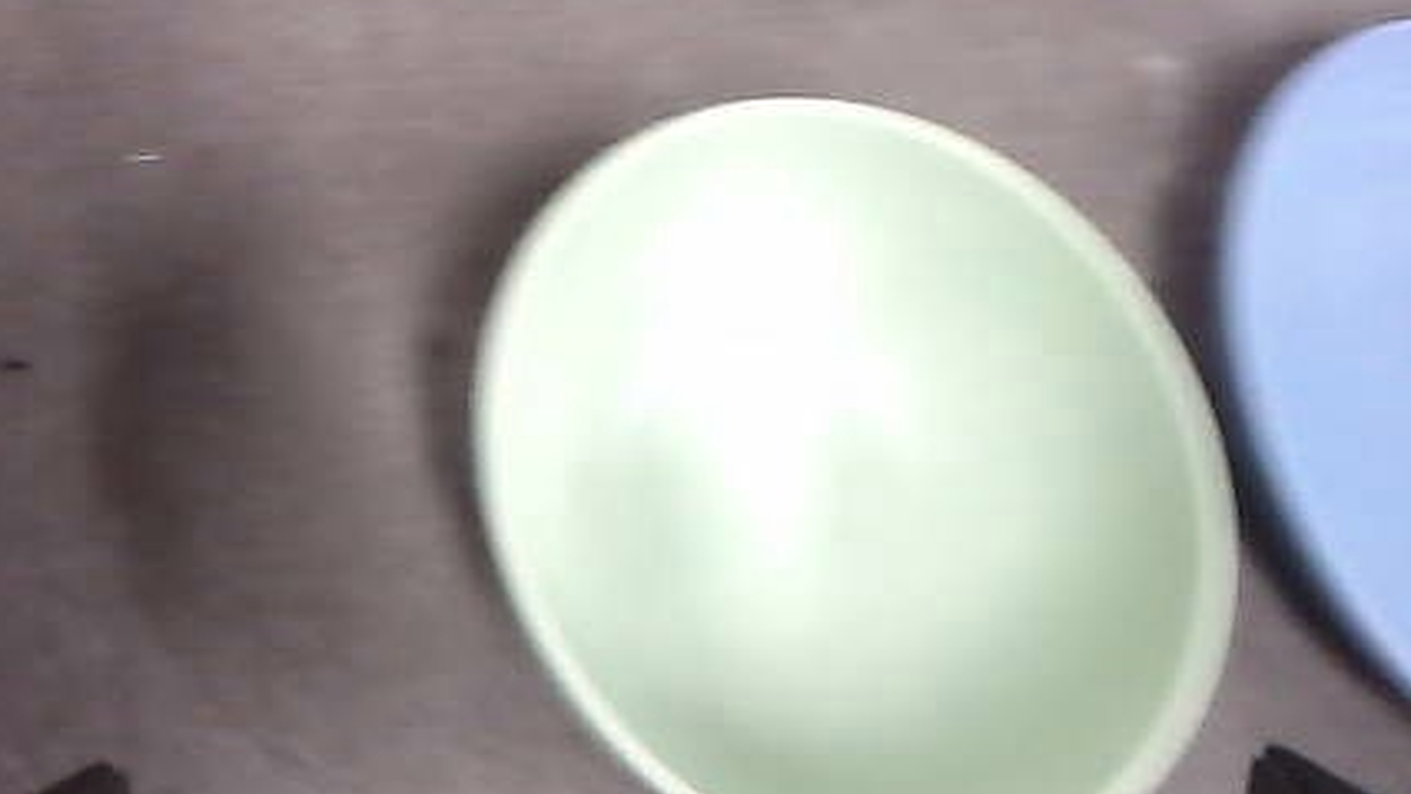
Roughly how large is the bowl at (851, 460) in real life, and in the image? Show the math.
Physical span ~ 14.1 cm
Edge pixels: (558, 195), (1150, 787)
Span in the image = sqrt((1150 - 558)**2 + (787 - 195)**2) = 837 px
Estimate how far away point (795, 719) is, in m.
0.282
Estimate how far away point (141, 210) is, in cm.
28.3
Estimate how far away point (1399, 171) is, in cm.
38.9
